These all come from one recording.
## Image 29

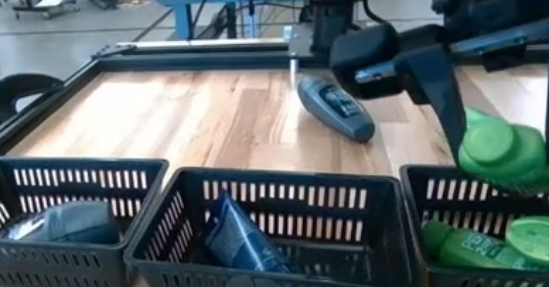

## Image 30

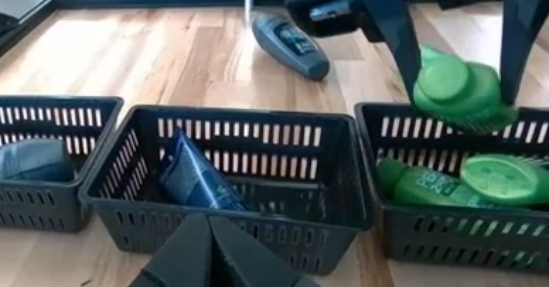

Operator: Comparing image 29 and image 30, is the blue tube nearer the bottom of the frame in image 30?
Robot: No.
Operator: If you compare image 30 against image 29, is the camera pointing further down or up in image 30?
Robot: Down.
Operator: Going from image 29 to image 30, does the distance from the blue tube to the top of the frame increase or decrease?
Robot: Decrease.
